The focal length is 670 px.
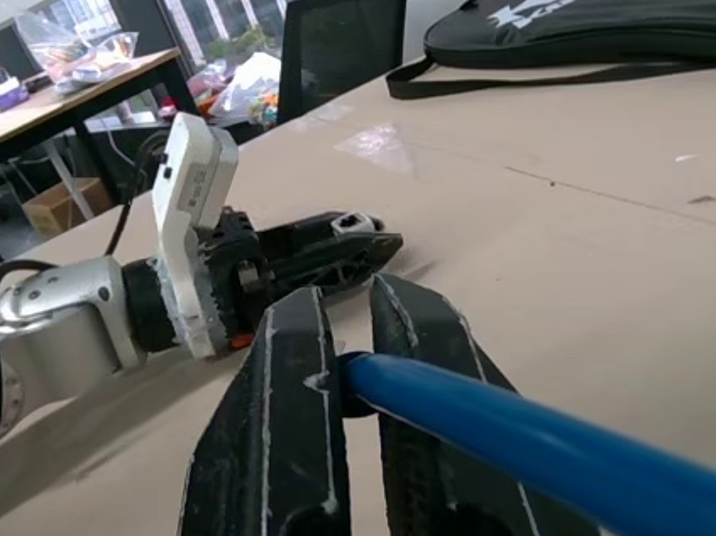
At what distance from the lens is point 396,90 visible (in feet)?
2.124

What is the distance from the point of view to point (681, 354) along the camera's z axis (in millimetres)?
247

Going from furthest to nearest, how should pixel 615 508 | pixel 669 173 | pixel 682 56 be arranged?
pixel 682 56 > pixel 669 173 > pixel 615 508

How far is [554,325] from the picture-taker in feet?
0.927

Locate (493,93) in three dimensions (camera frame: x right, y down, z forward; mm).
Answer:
(112, -146, 565)

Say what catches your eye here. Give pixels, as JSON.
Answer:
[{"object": "blue cable", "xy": [547, 452]}]

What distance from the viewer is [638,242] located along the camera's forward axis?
314mm

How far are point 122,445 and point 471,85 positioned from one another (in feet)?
1.418

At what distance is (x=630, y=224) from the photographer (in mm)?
328

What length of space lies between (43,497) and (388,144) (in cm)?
36.9

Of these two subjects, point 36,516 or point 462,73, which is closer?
point 36,516

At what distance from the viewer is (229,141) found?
0.297 metres

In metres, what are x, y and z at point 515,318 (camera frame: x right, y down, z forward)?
(0.066, 0.021, 0.294)

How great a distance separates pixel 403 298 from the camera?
0.088m

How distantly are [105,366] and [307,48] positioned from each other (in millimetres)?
932

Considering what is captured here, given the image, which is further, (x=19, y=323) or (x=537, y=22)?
(x=537, y=22)

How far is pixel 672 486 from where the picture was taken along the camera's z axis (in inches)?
1.84

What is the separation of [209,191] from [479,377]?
0.240 metres
